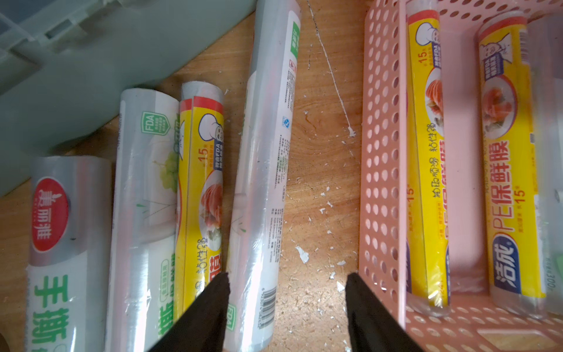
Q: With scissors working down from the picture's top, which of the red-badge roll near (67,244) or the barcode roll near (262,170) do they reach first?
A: the barcode roll
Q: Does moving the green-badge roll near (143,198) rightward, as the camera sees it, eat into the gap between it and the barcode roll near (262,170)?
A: yes
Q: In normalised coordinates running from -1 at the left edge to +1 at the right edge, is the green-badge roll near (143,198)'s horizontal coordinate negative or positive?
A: negative
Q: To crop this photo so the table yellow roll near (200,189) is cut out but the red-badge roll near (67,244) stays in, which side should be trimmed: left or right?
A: right
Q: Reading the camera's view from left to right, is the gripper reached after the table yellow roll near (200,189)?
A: yes
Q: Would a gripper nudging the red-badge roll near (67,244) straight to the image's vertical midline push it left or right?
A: right
